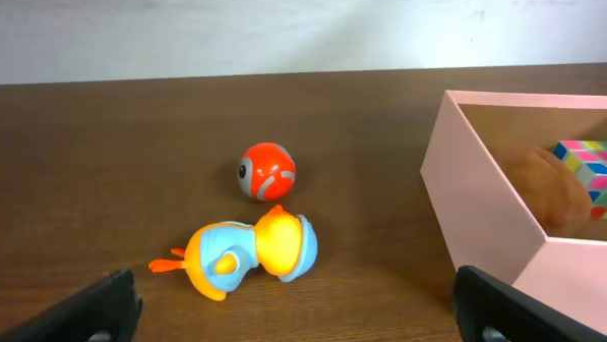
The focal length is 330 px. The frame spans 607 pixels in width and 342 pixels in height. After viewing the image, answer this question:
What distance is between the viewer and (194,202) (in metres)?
0.343

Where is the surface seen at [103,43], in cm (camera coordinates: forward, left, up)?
(54.9, 34.0, 21.7)

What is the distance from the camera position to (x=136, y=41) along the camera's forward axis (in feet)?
1.816

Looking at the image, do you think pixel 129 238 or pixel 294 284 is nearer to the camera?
pixel 294 284

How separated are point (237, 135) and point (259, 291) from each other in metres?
0.235

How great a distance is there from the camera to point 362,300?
259 millimetres

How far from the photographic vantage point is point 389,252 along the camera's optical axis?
0.295 meters

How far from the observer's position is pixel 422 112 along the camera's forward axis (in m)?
0.497

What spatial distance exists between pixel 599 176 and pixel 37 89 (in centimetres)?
78.0

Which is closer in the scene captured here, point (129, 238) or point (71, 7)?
point (129, 238)

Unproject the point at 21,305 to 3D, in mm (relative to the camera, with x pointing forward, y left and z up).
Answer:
(252, 219, -105)

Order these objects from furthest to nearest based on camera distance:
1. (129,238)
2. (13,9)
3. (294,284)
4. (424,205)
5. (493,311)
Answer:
(13,9), (424,205), (129,238), (294,284), (493,311)

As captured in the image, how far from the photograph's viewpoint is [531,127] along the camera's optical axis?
1.079ft

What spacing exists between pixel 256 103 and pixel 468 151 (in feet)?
1.093

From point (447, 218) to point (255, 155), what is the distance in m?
0.188

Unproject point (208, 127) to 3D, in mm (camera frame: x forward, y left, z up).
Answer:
(458, 132, 60)

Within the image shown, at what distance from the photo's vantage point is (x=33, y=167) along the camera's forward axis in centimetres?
38.7

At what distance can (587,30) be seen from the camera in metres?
0.635

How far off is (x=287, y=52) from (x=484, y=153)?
434 mm

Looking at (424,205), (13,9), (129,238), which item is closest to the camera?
(129,238)

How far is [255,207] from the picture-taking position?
338mm

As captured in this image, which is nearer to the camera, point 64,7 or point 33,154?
point 33,154

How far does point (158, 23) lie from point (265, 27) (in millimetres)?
179
